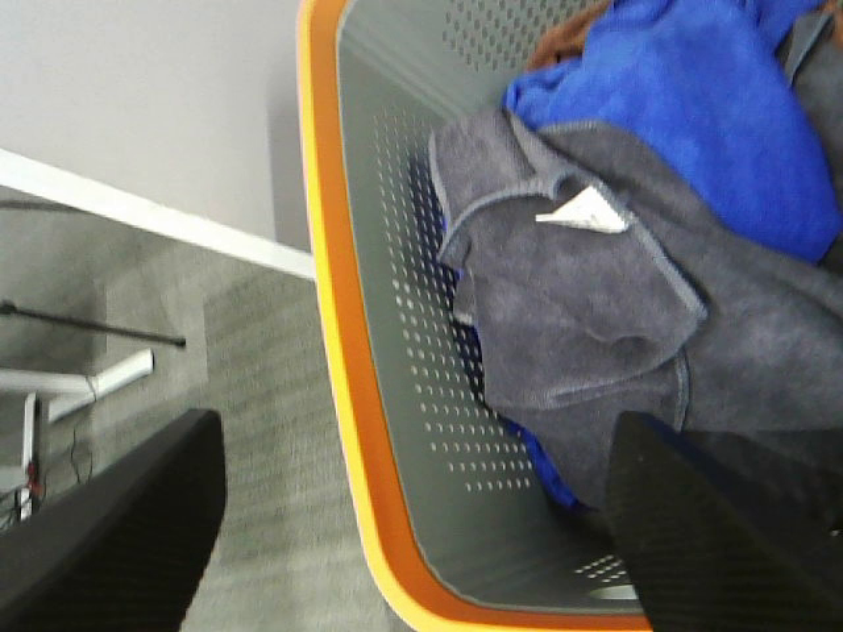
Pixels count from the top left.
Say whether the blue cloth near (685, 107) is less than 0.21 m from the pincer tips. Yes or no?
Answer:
No.
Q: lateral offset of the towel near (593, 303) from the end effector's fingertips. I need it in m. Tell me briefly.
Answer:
Roughly 0.085 m right for the towel near (593, 303).
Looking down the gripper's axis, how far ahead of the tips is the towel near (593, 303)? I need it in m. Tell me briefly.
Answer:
It's 0.183 m.
